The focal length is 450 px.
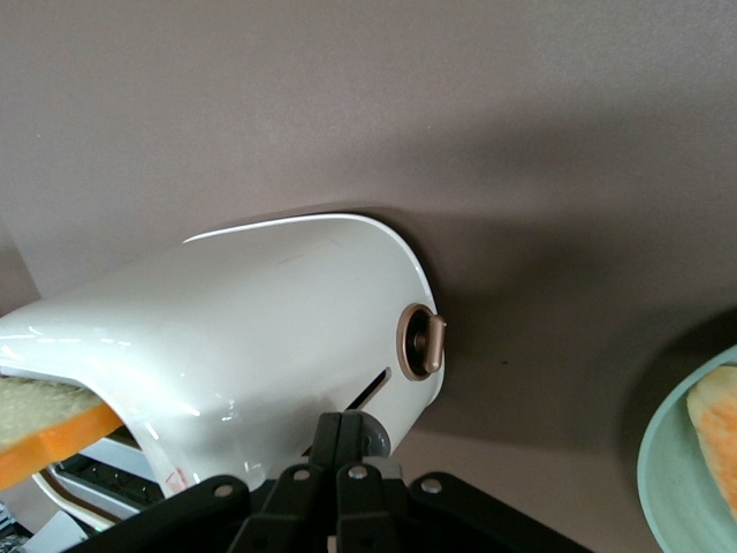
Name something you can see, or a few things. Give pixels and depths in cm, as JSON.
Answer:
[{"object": "small grey toaster button", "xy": [372, 434], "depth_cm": 15.3}]

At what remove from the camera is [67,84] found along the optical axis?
376 millimetres

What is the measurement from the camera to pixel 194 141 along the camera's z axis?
32.0 cm

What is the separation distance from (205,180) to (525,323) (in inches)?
9.69

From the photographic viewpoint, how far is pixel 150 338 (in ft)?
0.49

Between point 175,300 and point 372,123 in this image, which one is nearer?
point 175,300

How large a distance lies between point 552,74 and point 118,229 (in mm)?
394

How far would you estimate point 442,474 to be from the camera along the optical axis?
109mm

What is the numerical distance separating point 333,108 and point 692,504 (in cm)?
28.0

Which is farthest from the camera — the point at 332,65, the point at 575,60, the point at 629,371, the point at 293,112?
the point at 293,112

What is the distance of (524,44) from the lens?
193mm

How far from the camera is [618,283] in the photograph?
0.683ft

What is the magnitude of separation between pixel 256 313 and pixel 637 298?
0.566 feet

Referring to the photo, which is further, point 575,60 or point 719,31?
point 575,60

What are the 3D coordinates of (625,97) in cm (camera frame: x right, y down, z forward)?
(10.4, -7.4, 18.1)

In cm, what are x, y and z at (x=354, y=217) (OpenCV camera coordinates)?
(-1.1, -3.4, 24.8)

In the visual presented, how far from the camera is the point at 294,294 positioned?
0.601 ft

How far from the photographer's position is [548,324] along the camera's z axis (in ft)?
0.77
